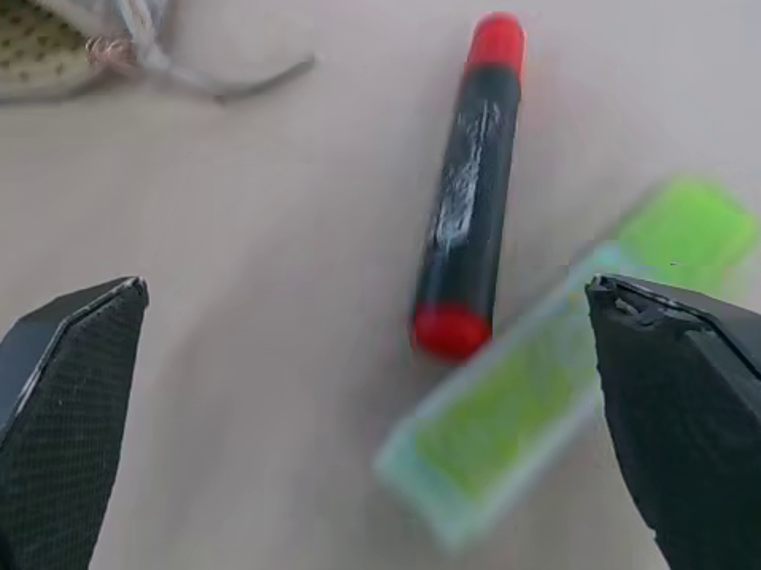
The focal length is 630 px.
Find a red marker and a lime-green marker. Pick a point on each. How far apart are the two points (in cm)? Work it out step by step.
Red marker: pixel (453, 310), depth ≈ 13.7 cm
Lime-green marker: pixel (467, 453), depth ≈ 12.4 cm
Offset in the image plane ≈ 2.7 cm
Depth offset = 13.7 - 12.4 = 1.3 cm
Distance = √(offset in the image plane² + depth offset²) = √(2.7² + 1.3²) = 3.0 cm
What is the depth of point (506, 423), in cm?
12.7
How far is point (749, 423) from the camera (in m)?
0.062
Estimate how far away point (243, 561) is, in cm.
11.5
